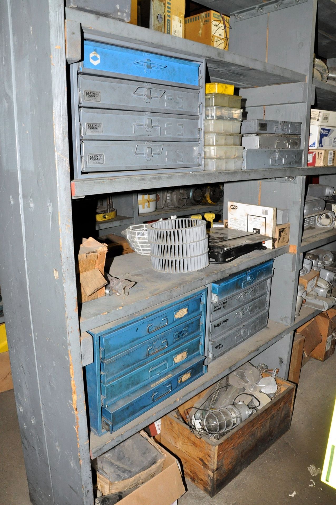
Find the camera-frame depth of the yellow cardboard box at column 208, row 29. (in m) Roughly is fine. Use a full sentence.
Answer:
The yellow cardboard box at column 208, row 29 is at a depth of 2.3 metres.
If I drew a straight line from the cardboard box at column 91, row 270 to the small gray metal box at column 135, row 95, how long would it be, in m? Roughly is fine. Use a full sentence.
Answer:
The distance from the cardboard box at column 91, row 270 to the small gray metal box at column 135, row 95 is 0.6 metres.
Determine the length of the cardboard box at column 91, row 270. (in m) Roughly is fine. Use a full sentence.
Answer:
The actual length of the cardboard box at column 91, row 270 is close to 0.2 metres.
